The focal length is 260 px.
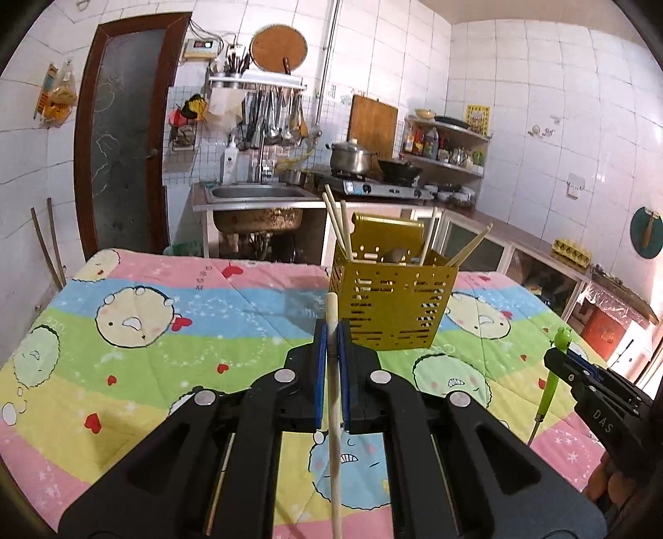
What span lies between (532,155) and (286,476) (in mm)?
2236

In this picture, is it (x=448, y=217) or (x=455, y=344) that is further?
(x=448, y=217)

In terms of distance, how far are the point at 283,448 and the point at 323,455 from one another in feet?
0.121

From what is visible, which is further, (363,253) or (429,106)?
(429,106)

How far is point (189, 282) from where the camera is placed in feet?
1.294

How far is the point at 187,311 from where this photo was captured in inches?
12.94

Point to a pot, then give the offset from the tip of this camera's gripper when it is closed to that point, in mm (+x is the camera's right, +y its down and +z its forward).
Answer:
(352, 160), offset (117, -608, 1204)

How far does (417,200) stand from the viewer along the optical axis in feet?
5.191

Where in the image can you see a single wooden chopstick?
[334, 415]

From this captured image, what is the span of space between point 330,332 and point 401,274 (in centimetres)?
19.3

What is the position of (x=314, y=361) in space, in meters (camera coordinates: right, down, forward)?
(-0.006, 0.034, 0.084)

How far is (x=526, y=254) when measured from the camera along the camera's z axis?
4.072 feet

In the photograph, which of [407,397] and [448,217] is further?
[448,217]

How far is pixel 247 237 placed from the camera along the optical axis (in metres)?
1.500

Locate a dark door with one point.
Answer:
[120,137]

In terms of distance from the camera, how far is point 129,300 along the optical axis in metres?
0.312

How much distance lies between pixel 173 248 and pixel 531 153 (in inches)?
101.53

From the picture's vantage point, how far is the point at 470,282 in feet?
1.760

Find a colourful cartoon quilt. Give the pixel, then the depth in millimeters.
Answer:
[166,332], 283 millimeters

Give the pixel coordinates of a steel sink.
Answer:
(257,195)

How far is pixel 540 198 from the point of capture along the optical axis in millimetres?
1403

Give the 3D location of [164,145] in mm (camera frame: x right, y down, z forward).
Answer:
(-947, -673, 1111)

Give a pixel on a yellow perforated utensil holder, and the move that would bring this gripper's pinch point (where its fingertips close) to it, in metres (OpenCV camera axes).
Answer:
(394,303), offset (0.076, 0.013, 0.171)
